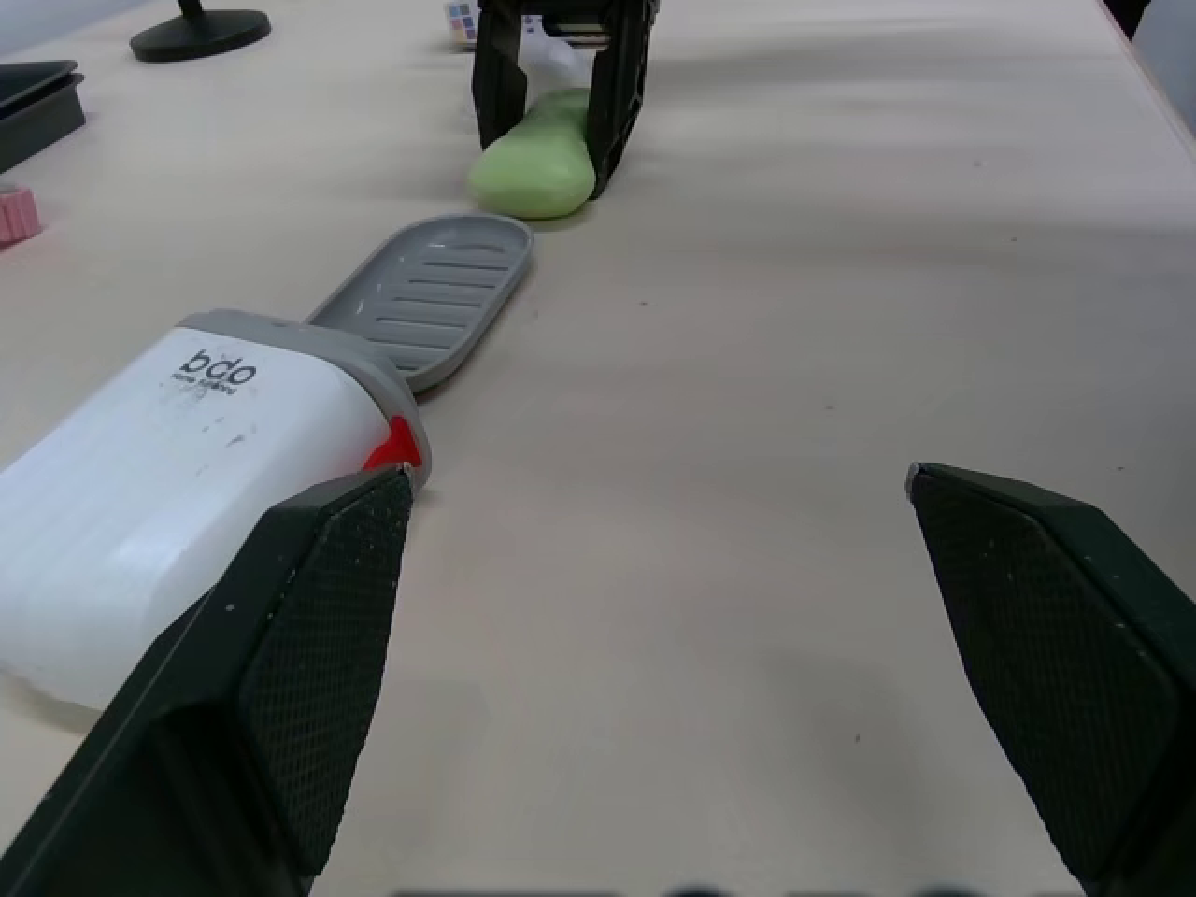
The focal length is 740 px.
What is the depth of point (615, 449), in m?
0.170
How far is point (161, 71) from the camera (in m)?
0.486
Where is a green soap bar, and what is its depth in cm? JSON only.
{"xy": [533, 172], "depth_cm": 26.0}
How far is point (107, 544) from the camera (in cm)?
12.0
